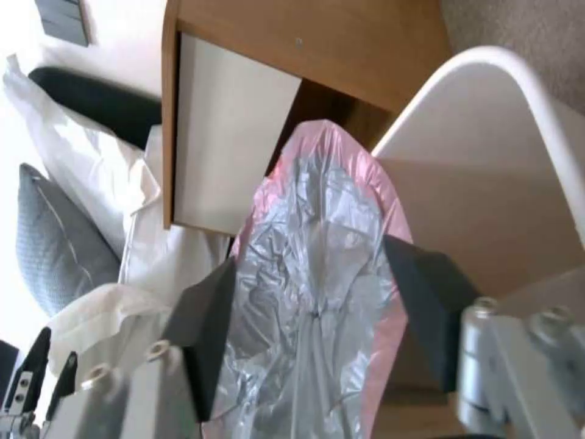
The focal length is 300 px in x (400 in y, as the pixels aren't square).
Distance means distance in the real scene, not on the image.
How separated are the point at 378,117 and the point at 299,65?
0.879ft

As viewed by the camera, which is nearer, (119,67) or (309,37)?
(309,37)

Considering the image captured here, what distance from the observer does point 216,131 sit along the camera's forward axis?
43.0 centimetres

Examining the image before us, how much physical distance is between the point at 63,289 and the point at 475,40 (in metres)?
0.91

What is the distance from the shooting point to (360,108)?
645mm

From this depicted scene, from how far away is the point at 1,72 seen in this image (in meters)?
0.68

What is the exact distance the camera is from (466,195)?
0.734 ft

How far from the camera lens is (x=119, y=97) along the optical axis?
2.567ft

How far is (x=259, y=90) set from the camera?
1.245ft

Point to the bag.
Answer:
(317, 286)

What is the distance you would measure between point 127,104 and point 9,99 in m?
0.24

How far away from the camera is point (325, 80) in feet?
1.22

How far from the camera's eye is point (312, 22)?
15.55 inches

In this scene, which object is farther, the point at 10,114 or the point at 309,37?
the point at 10,114

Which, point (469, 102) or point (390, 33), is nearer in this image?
point (469, 102)

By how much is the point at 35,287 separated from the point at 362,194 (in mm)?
845

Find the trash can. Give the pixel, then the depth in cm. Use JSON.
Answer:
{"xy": [488, 183], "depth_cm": 21.1}

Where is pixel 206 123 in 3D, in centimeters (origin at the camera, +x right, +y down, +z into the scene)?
(-12.3, -10.3, 41.7)

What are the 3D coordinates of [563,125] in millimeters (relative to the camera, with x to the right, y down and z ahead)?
(102, -27, 110)
